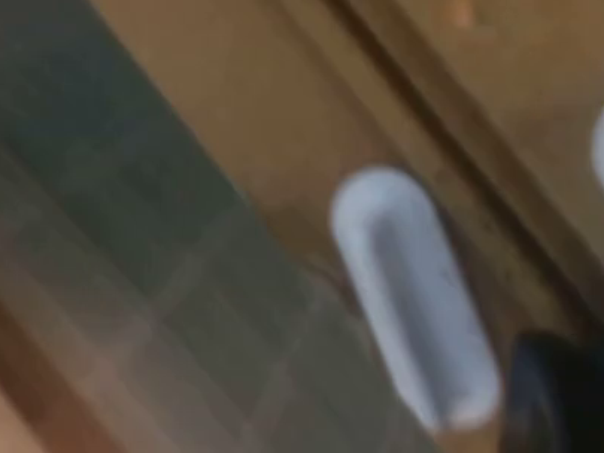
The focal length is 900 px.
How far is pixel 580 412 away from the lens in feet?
0.273

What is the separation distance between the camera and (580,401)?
0.283 feet

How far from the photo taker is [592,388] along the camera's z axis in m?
0.091

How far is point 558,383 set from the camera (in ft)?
0.304

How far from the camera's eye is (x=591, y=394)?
89 mm
